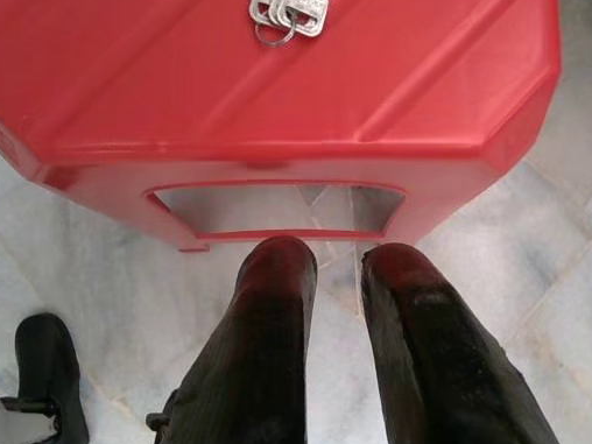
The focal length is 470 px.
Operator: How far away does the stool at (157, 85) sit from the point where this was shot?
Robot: About 7.9 inches
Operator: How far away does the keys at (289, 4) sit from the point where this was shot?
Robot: About 7.7 inches
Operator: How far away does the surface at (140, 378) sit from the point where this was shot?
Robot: About 24.5 inches
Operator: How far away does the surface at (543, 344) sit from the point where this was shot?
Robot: About 23.6 inches
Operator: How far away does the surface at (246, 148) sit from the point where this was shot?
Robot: About 7.8 inches
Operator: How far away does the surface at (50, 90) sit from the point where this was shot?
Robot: About 8.0 inches
